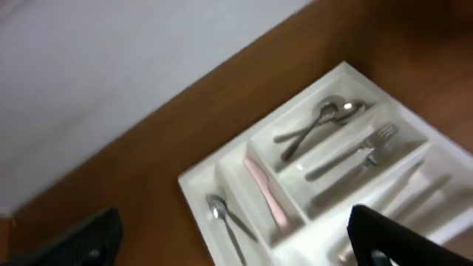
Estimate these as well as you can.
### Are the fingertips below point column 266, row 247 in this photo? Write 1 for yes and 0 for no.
0

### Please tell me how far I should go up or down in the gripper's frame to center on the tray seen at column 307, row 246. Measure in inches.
down 11.2 inches

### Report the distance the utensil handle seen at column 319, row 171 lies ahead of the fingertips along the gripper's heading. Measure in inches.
12.5 inches

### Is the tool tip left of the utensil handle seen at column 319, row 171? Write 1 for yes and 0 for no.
1

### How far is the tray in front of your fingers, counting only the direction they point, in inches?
8.4 inches

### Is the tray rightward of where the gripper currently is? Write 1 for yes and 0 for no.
1

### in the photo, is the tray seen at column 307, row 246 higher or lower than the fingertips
lower

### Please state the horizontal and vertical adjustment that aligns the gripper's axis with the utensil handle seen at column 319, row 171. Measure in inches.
right 6.3 inches, down 7.9 inches

